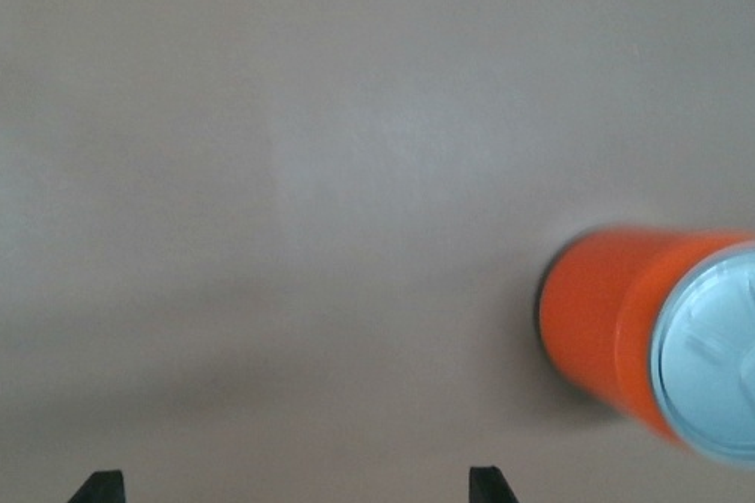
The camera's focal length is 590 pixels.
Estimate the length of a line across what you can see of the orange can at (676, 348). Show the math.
True size ≈ 16.8 cm
Edge pixels: (676, 231), (676, 440)
Apparent size = 440 − 231 = 209 px
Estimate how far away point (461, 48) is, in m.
0.59
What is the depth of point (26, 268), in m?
0.60
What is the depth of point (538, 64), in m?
0.59
